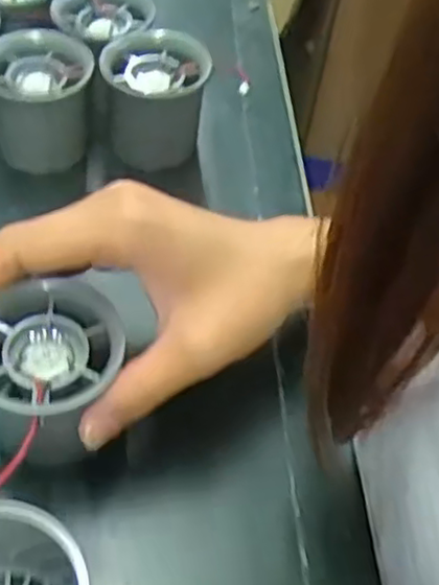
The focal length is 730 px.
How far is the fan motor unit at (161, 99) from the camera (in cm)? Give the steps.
Edge pixels: (156, 28), (156, 171)
Real size ≈ 7.6 cm
Size in pixels = 171 - 28 = 143 px
Depth = focal length × real size / size in pixels = 730 × 7.6 / 143 = 38.8 cm
